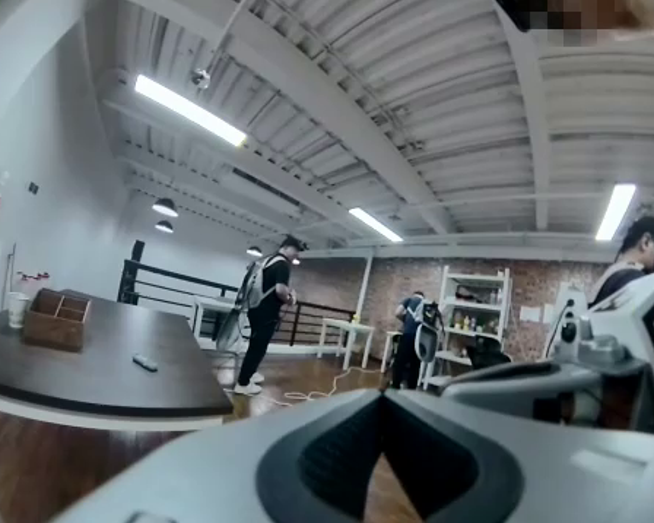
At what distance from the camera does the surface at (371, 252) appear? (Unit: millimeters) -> 5039 millimeters
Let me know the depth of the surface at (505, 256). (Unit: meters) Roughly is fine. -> 2.98 meters
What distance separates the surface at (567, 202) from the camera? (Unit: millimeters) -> 1776 millimeters
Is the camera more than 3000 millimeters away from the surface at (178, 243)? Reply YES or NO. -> YES
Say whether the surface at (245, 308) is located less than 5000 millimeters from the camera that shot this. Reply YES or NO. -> YES
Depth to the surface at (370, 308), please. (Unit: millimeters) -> 4703 millimeters
